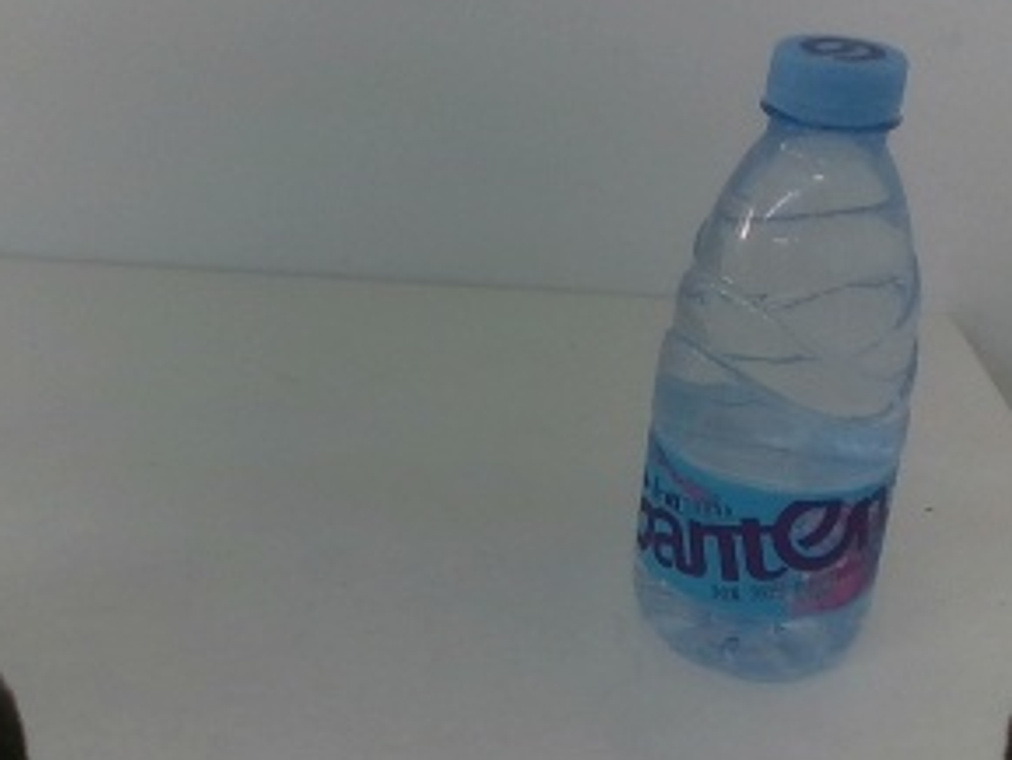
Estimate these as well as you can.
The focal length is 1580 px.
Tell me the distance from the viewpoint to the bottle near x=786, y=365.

371 millimeters.

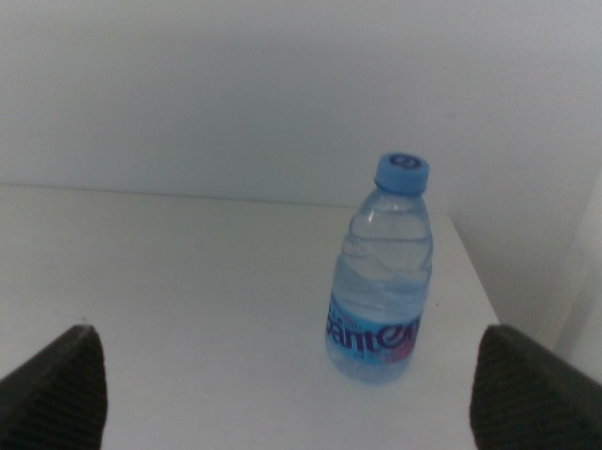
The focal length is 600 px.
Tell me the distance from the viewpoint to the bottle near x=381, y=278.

378 millimeters.

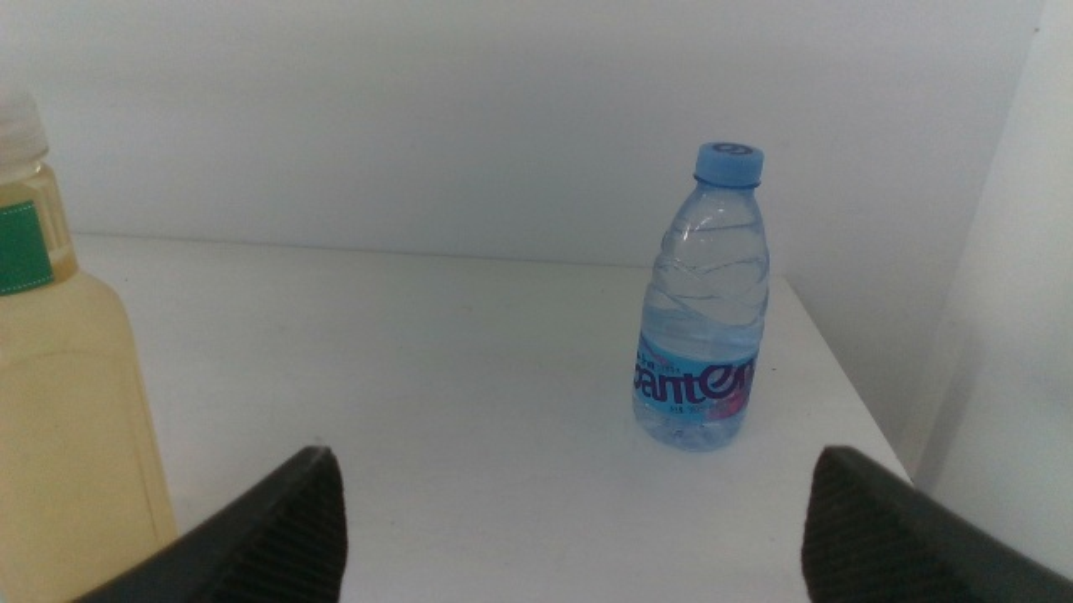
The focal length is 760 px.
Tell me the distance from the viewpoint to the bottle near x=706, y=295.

370 millimeters.

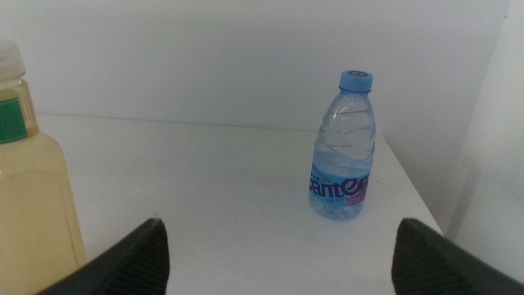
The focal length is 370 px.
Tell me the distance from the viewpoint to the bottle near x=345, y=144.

371 millimeters.

